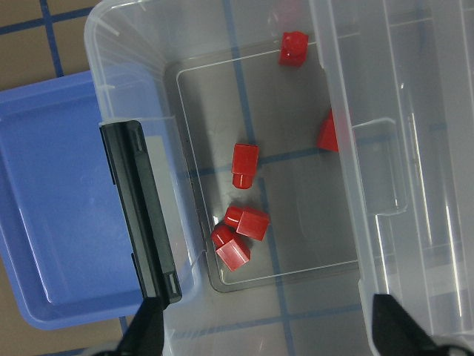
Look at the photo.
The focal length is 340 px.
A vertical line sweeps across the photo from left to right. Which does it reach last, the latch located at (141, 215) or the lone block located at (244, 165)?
the lone block

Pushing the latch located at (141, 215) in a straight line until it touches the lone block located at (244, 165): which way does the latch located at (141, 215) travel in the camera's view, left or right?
right

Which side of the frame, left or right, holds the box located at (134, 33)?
left

